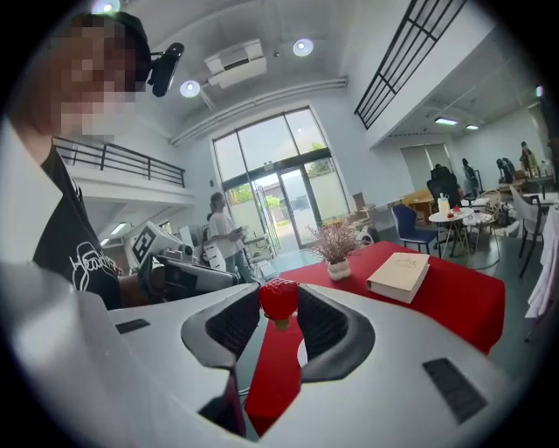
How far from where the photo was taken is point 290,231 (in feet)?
12.803

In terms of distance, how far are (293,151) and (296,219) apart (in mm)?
2049

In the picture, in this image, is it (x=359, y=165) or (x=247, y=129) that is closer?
(x=359, y=165)

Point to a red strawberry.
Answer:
[279, 298]

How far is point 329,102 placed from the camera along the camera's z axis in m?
3.236

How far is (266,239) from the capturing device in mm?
3789

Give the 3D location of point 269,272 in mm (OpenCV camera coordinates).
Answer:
(-179, 1044, 2552)

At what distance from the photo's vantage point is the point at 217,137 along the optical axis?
155.53 inches

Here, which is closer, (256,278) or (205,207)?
(256,278)

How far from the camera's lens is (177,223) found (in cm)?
397.5

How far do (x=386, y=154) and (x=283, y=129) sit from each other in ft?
10.753

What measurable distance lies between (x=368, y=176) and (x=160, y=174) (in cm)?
597.9

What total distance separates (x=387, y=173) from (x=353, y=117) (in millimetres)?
2012

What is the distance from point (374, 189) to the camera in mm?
3215

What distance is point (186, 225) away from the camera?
12.887 feet

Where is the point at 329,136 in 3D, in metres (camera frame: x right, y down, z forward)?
(1.499, -2.441, 3.338)

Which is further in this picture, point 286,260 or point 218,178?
point 218,178

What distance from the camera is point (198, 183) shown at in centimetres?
383.3
